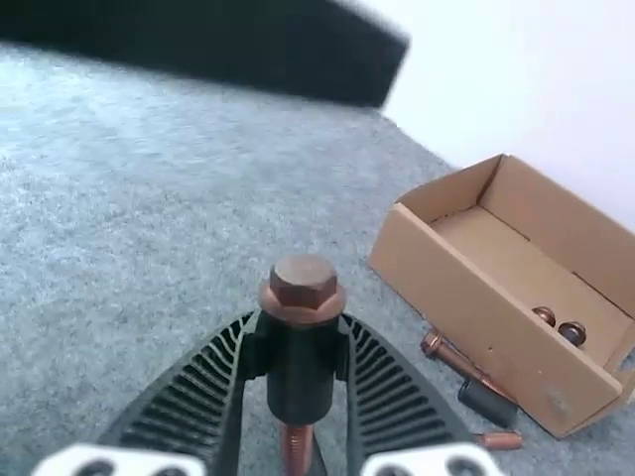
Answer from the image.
Q: If I'm looking through this camera, how far away is point (253, 407)?
(1) 0.270 m (2) 0.417 m
A: (1) 0.270 m
Q: Length of the straight line joining point (552, 323) and point (488, 431)?
(1) 0.037 m (2) 0.066 m (3) 0.118 m (4) 0.212 m
A: (3) 0.118 m
Q: How far is point (224, 146) from me, looking through this camera?
(1) 0.452 m (2) 0.765 m (3) 0.157 m (4) 0.267 m
A: (1) 0.452 m
Q: Is point (552, 323) or is point (273, 441) the farther one from the camera?
(1) point (273, 441) (2) point (552, 323)
A: (2) point (552, 323)
Q: Depth of point (488, 431) from the viewer?
(1) 0.416 m (2) 0.296 m
A: (2) 0.296 m
Q: Depth check: which is nearer the camera, point (547, 416) or point (235, 180)?
(1) point (235, 180) (2) point (547, 416)
A: (2) point (547, 416)
